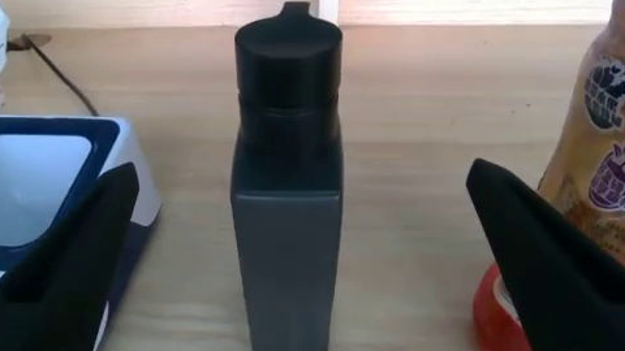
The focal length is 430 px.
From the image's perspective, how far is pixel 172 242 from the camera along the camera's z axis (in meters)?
0.233

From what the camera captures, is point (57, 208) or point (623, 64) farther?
point (57, 208)

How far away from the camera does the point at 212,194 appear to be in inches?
10.36

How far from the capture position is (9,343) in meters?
0.061

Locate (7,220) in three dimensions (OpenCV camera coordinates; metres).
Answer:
(-0.127, 0.019, 0.164)

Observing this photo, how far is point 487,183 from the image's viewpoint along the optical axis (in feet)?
0.384

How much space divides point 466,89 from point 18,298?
0.343 m

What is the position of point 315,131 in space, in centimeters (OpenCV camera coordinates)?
(0.0, -1.2, 11.7)

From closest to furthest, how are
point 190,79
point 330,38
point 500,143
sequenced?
point 330,38 < point 500,143 < point 190,79

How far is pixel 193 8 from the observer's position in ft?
1.498

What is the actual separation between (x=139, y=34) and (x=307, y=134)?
40.3cm

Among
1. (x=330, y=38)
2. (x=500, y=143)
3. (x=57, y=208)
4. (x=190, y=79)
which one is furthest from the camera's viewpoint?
(x=190, y=79)

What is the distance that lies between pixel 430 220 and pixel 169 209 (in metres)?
0.154

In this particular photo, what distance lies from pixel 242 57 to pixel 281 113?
0.017m

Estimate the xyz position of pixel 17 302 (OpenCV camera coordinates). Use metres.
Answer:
(-0.053, 0.023, 0.071)

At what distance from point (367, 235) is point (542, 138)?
0.153 meters

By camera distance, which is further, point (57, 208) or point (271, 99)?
point (57, 208)

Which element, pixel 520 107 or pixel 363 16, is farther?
pixel 363 16

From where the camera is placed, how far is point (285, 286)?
14.3 cm

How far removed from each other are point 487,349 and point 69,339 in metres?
0.164

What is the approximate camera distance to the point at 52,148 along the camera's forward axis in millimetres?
193

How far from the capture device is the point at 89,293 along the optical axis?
0.084 m

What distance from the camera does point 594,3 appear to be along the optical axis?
16.88 inches
